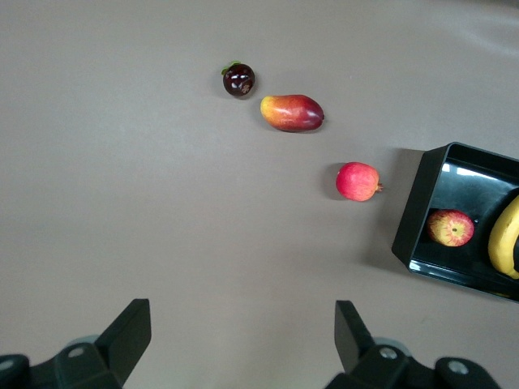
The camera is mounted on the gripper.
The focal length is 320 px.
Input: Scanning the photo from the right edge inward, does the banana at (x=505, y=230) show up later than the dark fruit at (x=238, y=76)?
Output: No
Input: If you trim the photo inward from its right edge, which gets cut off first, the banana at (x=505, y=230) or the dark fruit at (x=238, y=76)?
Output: The banana
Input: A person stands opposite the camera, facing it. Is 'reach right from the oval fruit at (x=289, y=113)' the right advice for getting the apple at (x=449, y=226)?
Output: No
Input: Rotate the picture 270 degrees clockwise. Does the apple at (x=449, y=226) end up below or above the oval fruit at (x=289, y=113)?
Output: Above
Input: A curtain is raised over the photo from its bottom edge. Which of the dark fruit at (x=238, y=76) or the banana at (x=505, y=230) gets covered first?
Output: The banana
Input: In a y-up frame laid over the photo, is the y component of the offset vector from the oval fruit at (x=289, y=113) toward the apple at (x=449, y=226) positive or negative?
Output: Negative
